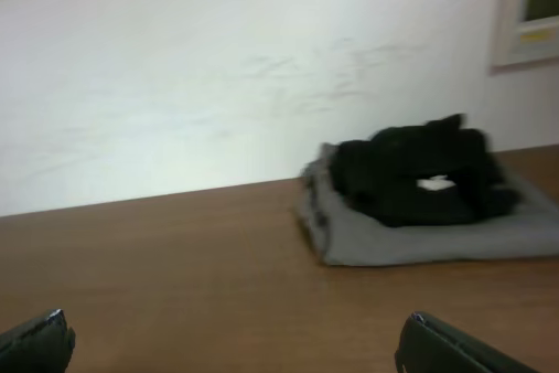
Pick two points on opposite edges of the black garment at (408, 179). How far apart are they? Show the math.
True size: about 18.7 cm
Opposite edges: (340, 193), (495, 162)
Apparent size = sqrt((495 - 340)^2 + (193 - 162)^2) = 158 px
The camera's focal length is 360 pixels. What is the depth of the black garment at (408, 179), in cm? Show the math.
Depth = focal length * true size / apparent size = 360 * 18.7 / 158 = 42.6 cm
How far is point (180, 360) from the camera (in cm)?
32.8
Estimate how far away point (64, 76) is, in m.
0.577
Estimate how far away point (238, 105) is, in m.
0.578
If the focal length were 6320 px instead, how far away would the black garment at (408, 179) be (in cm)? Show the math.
Depth = focal length * true size / apparent size = 6320 * 18.7 / 158 = 748.0 cm
